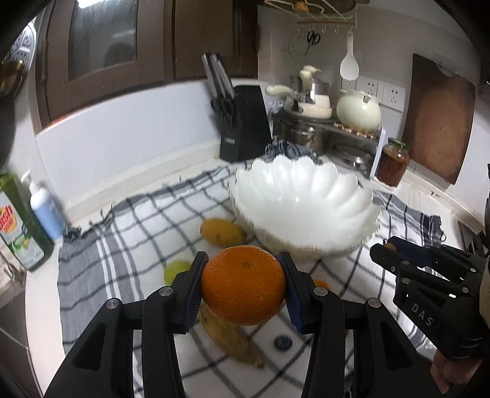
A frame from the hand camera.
Reading the photo as a north-up map, which of the yellow mango or the brown banana would you reach first when walking in from its southern edge?
the brown banana
Reading the photo right to left like a line of Arabic text, do you come to the checked cloth @ (129, 233) after or before the photo's centre?
after
If this photo were printed and then turned round through a full circle, which side would the checked cloth @ (129, 233) be on, left or right?
left
